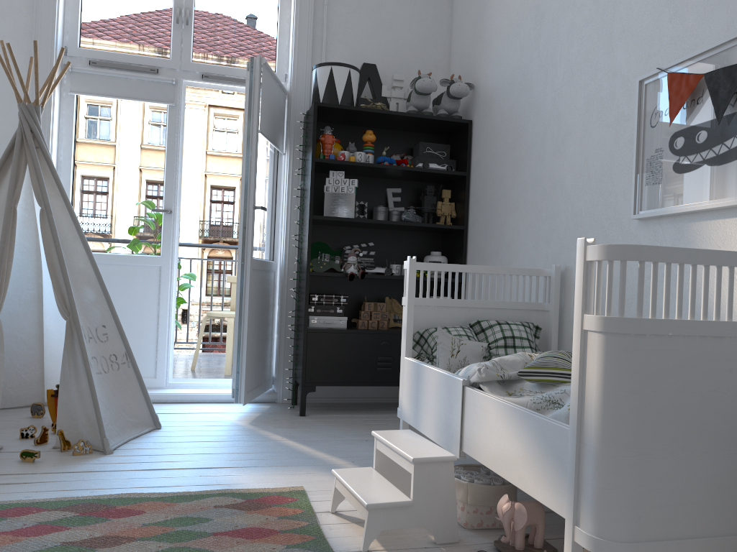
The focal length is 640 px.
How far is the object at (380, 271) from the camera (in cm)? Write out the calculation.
Opposite edges: (365, 270), (399, 271)
Actual size ~ 19.2 cm
Size in pixels = sqrt((399 - 365)**2 + (271 - 270)**2) = 34 px
Depth = focal length * actual size / size in pixels = 640 * 19.2 / 34 = 361.4 cm
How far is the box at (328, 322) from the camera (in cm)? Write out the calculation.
Opposite edges: (309, 321), (347, 322)
Actual size ~ 21.6 cm
Size in pixels = sqrt((347 - 309)**2 + (322 - 321)**2) = 38 px
Depth = focal length * actual size / size in pixels = 640 * 21.6 / 38 = 363.8 cm
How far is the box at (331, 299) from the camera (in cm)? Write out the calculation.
Opposite edges: (309, 299), (347, 300)
Actual size ~ 21.6 cm
Size in pixels = sqrt((347 - 309)**2 + (300 - 299)**2) = 38 px
Depth = focal length * actual size / size in pixels = 640 * 21.6 / 38 = 363.8 cm
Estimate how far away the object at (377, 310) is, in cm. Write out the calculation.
Opposite edges: (351, 319), (402, 319)
Actual size ~ 29.5 cm
Size in pixels = 402 - 351 = 51 px
Depth = focal length * actual size / size in pixels = 640 * 29.5 / 51 = 370.2 cm
